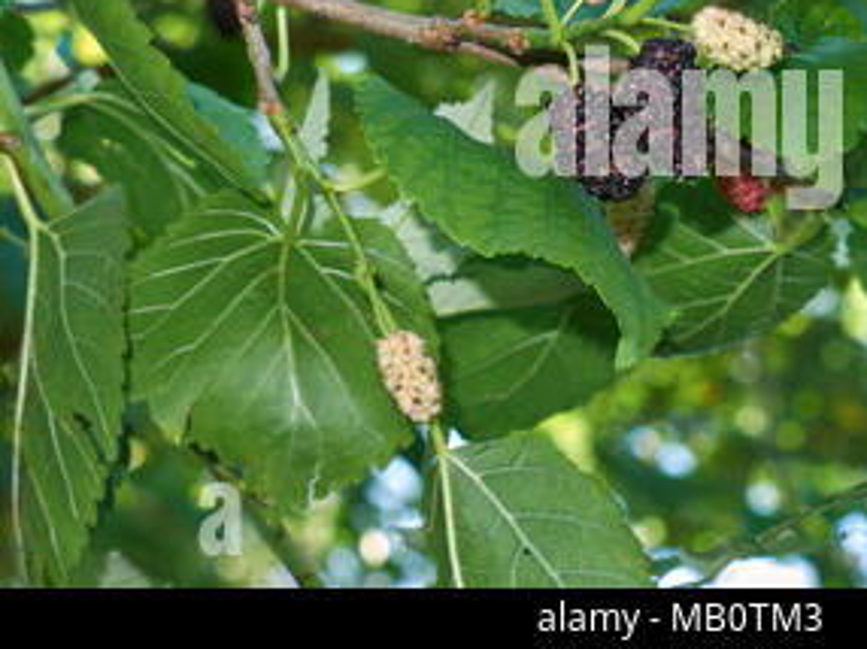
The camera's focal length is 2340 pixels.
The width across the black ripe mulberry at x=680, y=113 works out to 1 centimetre.
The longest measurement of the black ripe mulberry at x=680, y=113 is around 2 centimetres.
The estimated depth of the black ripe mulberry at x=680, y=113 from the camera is 35 centimetres.
